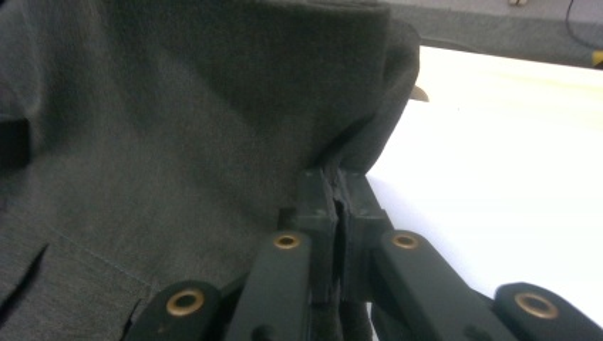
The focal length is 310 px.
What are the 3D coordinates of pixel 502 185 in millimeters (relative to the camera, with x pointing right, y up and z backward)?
(155, -12, -237)

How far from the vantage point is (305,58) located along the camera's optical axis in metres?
0.10

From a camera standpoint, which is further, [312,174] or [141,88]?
[141,88]

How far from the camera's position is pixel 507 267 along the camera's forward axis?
0.21 metres

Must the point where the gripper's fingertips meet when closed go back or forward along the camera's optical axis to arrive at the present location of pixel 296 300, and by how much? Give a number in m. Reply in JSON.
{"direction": "back", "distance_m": 0.060}

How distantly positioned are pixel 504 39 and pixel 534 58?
0.467 ft

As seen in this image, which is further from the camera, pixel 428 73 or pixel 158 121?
pixel 428 73

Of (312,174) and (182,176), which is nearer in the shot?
(312,174)

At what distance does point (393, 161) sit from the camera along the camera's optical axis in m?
0.26

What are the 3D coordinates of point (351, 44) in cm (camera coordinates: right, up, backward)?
(1.6, 3.9, -9.6)

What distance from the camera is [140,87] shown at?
13.7 cm

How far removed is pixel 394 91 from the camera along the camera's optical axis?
10.6cm

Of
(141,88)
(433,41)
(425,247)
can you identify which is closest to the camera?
(425,247)

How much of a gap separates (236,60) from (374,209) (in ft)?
0.23

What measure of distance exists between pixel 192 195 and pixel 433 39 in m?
1.42

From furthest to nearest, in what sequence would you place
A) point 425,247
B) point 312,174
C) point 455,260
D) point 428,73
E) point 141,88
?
point 428,73, point 455,260, point 141,88, point 312,174, point 425,247

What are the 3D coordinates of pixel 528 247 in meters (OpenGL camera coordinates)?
(0.157, -0.054, -0.211)

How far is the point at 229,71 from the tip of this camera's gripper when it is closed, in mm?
56

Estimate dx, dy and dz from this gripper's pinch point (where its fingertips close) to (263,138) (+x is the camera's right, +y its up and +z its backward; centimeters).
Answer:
(-2.3, 1.9, -0.8)

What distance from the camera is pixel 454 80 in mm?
317

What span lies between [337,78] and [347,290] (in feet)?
0.21

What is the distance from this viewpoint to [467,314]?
0.156 feet

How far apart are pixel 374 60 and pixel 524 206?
20.0 cm

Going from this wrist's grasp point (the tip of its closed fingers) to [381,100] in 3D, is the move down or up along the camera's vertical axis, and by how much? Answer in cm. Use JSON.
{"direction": "up", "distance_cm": 3.0}

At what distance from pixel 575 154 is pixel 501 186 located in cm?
6.7

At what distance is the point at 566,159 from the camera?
0.24 metres

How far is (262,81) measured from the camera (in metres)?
0.11
